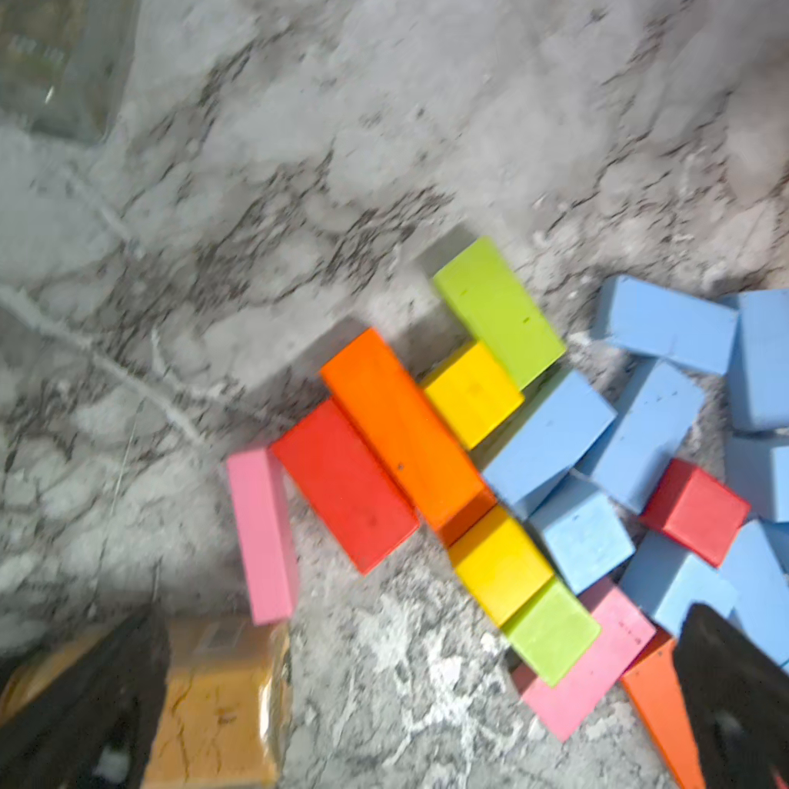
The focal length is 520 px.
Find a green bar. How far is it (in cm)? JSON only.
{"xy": [476, 284], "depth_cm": 21.5}
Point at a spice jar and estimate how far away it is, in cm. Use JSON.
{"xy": [40, 24], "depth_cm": 17.4}
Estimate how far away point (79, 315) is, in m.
0.209
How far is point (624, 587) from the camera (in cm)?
22.9
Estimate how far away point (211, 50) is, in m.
0.218
